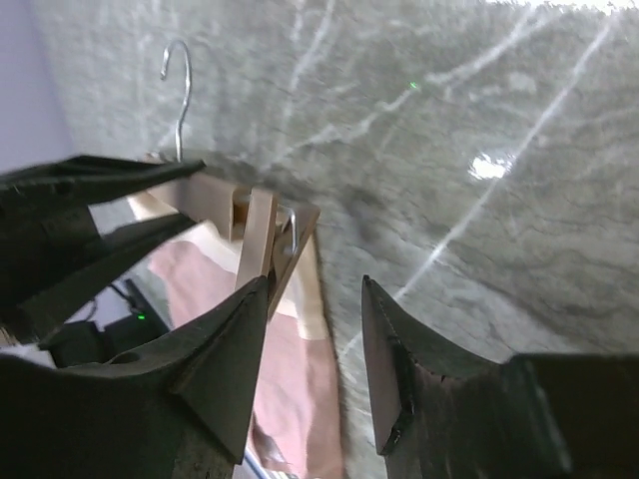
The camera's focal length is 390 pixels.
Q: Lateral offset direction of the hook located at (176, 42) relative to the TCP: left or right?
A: Left.
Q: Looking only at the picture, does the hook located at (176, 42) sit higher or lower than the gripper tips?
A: Higher.
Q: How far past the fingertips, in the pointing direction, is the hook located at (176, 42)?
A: Approximately 194 mm.
